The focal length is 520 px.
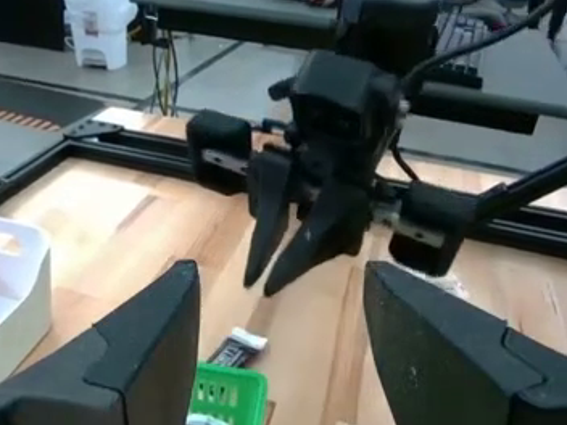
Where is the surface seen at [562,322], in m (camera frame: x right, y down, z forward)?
(0.249, 0.098, 0.494)

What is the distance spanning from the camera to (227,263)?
0.51 metres

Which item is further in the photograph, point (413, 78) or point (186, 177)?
point (186, 177)

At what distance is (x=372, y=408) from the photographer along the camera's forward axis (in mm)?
388

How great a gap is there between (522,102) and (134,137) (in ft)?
2.03

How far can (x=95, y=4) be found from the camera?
339.2 cm

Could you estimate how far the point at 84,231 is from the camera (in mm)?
535

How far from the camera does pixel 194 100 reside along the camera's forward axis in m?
3.22

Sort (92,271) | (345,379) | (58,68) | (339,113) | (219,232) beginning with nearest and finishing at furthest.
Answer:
(339,113)
(345,379)
(92,271)
(219,232)
(58,68)

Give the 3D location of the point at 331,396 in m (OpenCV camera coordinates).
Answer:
(0.034, 0.135, 0.391)

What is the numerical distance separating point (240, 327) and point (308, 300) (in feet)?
0.23

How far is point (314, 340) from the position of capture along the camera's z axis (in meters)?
0.44

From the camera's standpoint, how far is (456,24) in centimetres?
118.7

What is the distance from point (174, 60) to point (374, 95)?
98.1 cm

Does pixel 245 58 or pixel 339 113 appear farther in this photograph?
pixel 245 58

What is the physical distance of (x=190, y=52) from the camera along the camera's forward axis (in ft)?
13.25

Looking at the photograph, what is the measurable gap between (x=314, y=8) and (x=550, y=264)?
2.139ft

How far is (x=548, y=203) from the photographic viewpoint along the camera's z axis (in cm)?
66.8

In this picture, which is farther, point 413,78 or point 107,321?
point 413,78

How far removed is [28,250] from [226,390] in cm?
20.0

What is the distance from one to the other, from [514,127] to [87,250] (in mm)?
718

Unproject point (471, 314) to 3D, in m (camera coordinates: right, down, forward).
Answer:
(0.028, 0.015, 0.082)

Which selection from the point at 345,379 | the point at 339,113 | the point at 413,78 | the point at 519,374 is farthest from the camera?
the point at 345,379
